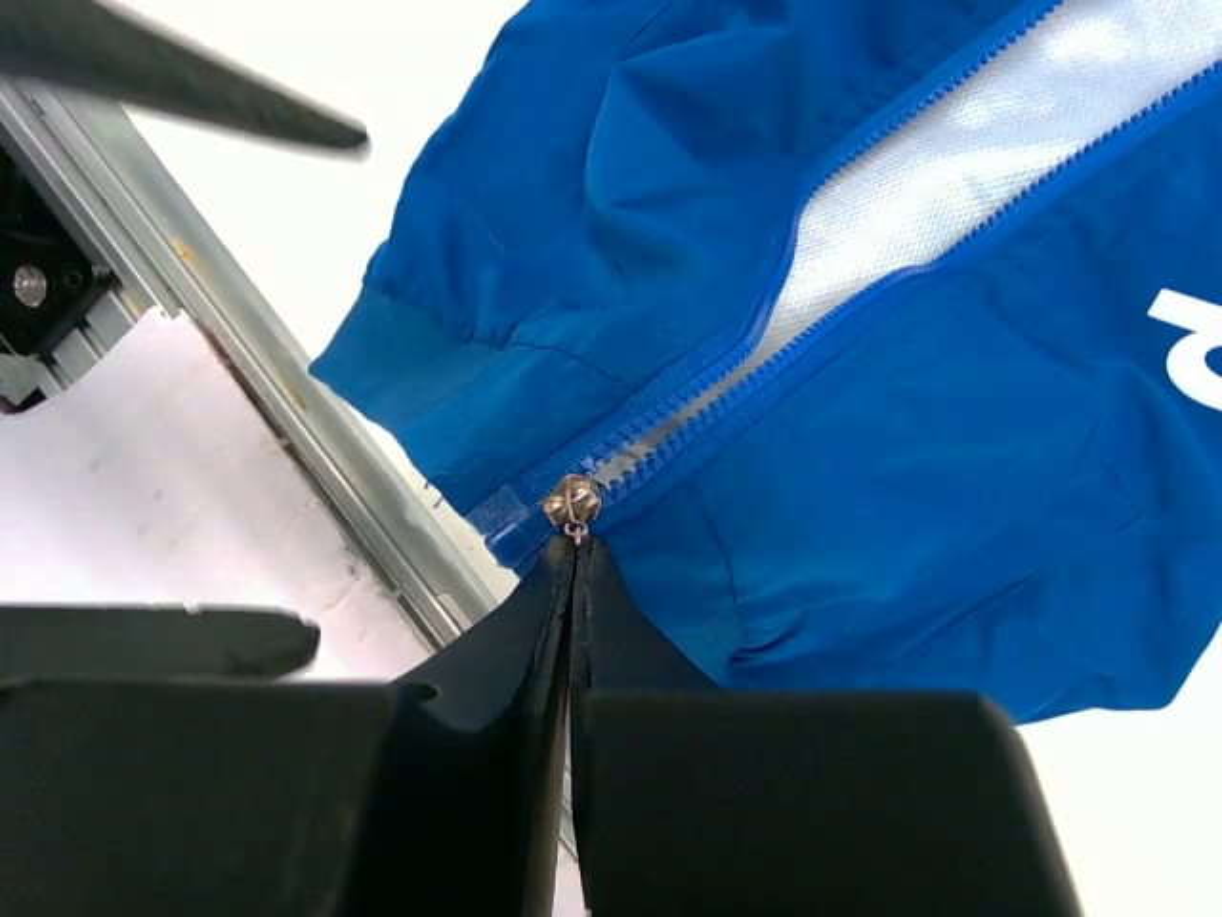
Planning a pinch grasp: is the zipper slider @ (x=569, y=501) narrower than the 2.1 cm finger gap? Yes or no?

Yes

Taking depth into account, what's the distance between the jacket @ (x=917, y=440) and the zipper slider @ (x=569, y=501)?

17.0 cm

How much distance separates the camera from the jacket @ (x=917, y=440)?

27.1 cm

